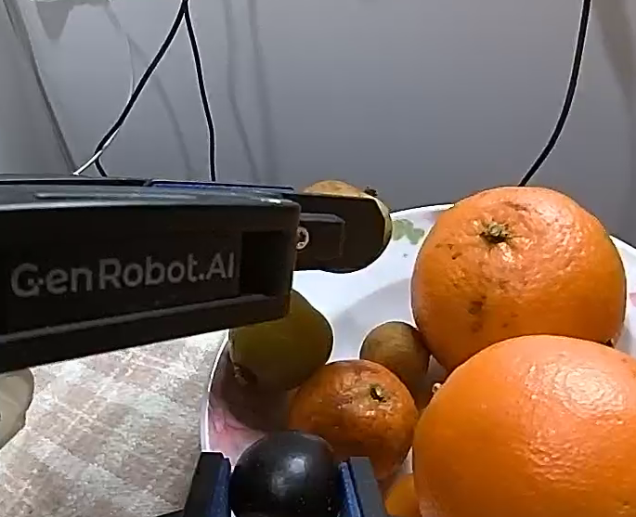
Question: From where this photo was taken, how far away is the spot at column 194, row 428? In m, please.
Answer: approximately 0.203 metres

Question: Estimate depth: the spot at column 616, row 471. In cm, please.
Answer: approximately 9.0 centimetres

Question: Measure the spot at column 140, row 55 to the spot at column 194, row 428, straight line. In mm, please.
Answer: approximately 360 millimetres

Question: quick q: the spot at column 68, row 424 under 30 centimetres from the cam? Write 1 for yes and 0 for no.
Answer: 1

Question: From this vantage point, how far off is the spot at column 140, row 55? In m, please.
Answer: approximately 0.451 metres

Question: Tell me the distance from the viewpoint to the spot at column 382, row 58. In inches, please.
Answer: approximately 14.6 inches

